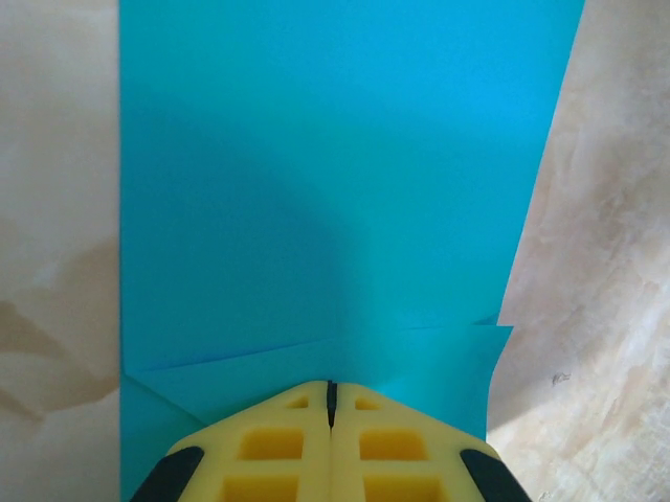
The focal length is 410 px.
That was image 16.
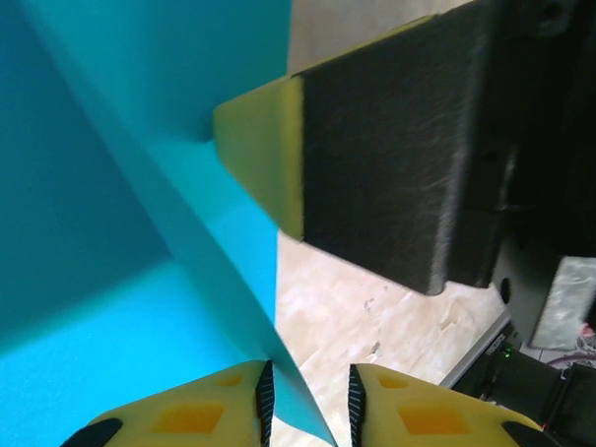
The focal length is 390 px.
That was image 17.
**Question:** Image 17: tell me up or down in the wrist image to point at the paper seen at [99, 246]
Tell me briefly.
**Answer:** Up from the camera's view.

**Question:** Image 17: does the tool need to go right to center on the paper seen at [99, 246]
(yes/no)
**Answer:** No

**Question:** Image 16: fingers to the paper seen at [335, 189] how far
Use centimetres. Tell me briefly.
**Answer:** 4.9 cm away.

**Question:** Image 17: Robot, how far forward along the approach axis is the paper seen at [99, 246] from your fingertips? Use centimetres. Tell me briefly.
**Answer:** 1.9 cm more.

